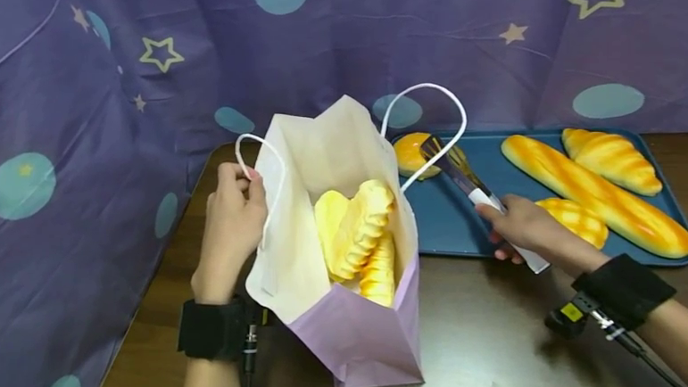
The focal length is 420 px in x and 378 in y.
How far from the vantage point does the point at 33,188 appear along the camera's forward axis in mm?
365

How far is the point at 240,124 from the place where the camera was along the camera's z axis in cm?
81.0

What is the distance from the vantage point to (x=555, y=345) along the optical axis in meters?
0.56

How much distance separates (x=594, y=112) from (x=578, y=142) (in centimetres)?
6.7

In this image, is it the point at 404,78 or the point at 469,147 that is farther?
the point at 469,147

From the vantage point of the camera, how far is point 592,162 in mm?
677

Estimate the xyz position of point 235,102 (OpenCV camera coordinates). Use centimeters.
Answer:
(-20.2, -19.0, 75.5)

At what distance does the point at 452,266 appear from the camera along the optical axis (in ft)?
2.10

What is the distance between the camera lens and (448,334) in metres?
0.57

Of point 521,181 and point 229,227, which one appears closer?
point 229,227

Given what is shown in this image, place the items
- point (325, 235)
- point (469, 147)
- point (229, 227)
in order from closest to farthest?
point (229, 227) < point (325, 235) < point (469, 147)

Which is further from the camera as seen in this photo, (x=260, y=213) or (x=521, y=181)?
(x=521, y=181)

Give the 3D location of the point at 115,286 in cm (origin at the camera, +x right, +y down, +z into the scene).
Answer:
(-31.5, 14.4, 55.4)

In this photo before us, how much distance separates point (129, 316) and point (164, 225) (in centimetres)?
16.1

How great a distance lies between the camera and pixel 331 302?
382 mm

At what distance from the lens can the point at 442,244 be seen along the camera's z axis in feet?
2.14

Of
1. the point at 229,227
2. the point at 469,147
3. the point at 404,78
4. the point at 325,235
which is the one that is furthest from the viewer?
the point at 469,147

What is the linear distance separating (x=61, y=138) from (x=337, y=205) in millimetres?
367

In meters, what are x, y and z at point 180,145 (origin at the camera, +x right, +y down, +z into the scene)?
(-0.318, -0.103, 0.775)

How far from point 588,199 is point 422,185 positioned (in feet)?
0.74

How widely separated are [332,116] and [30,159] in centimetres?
33.8

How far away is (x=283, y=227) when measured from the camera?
53.1 cm

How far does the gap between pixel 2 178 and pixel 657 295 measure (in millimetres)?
593
